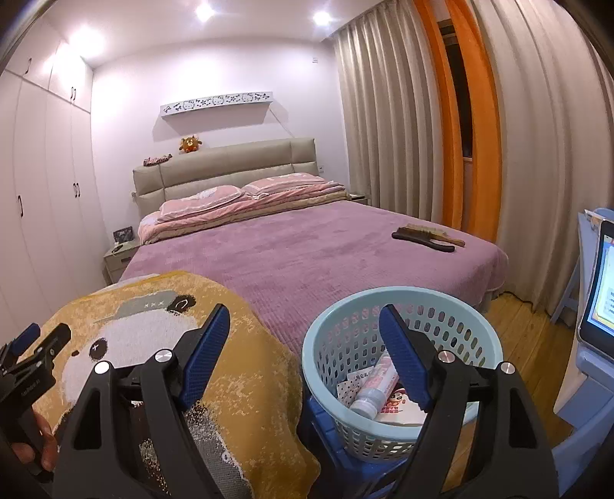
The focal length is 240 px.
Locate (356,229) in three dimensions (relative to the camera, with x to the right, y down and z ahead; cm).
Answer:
(25.8, -10.8, 122.0)

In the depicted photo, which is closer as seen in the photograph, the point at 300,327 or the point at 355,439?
the point at 355,439

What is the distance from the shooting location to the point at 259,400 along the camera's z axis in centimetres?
19.1

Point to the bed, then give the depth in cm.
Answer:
(307, 245), 107.2 cm

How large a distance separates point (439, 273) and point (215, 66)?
266.8 centimetres

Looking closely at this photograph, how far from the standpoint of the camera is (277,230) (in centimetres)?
134.5

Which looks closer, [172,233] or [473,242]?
[473,242]

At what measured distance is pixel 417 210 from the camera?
1.929 m

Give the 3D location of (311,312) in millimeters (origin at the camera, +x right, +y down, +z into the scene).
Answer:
(10, 167, 617)

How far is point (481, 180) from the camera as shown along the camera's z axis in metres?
1.260

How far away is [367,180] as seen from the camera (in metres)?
2.460

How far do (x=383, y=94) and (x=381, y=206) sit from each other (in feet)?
3.746

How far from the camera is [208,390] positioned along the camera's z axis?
198 millimetres

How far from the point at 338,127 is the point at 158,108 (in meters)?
2.067

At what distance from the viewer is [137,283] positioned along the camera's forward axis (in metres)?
0.418

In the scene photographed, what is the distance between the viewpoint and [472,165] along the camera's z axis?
1343 millimetres

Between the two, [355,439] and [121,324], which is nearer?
[355,439]

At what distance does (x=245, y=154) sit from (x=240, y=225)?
949mm
